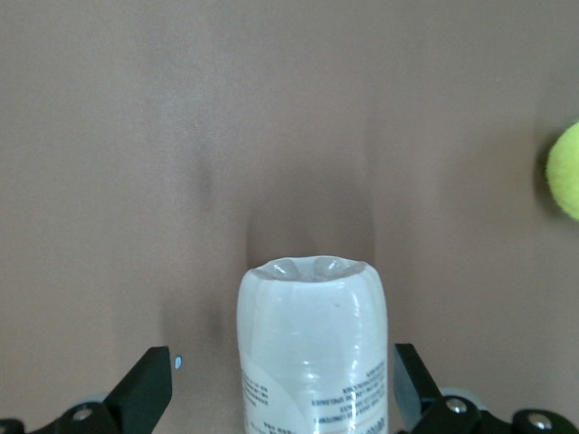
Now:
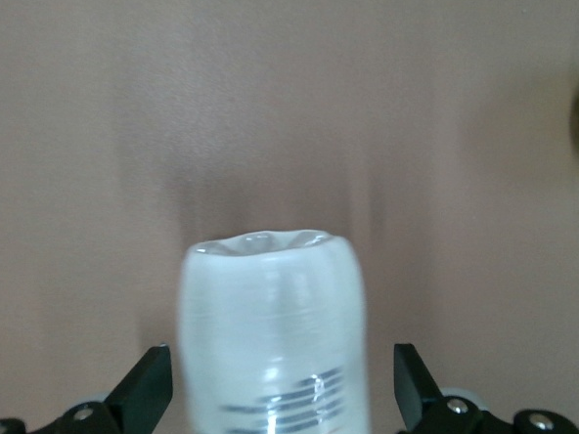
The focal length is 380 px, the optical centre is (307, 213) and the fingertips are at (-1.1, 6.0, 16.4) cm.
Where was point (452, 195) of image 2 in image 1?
[432, 233]
